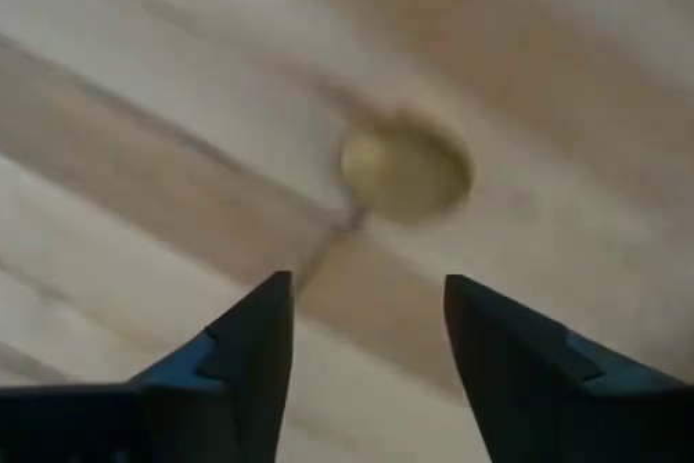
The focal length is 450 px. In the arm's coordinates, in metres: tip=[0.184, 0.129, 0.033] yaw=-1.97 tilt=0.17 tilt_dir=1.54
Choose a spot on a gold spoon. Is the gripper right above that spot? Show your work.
Gold spoon: at (396, 175)
Spot straight below the gripper: (392, 216)
Gap right in the image: about 0.000 m
Gap up in the image: about 0.014 m
Image right, in the arm's axes = (cos(yaw), sin(yaw)) = (cos(-1.97), sin(-1.97)) = (-0.389, -0.921)
Image up, in the arm's axes = (-sin(yaw), cos(yaw)) = (0.921, -0.389)
Move = gap right * image right + gap up * image up = 0.000 * (-0.389, -0.921) + 0.014 * (0.921, -0.389) = (0.013, -0.005) m
Target = tip + move = (0.184, 0.129) + (0.013, -0.005) = (0.197, 0.124) m
Distance to move = sqrt(0.013^2 + (-0.005)^2) = 0.014 m
Lined up (within 0.02 m)? 0.014 < 0.02, so yes
